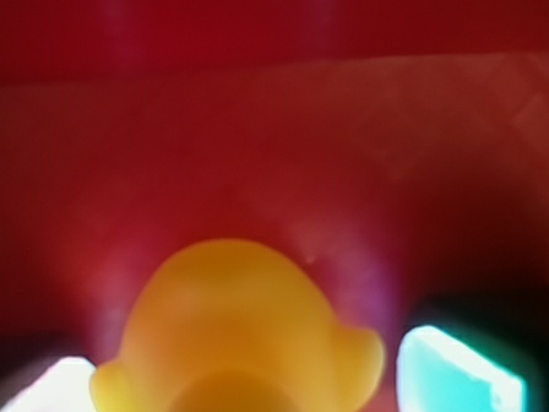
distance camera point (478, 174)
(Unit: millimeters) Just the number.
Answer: 69
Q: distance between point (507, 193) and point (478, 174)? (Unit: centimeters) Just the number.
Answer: 0.8
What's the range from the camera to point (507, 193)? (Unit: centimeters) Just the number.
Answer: 7.2
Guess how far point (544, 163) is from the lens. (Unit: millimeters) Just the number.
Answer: 72
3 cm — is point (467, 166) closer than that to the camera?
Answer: no
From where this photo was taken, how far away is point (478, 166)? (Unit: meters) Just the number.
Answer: 0.069
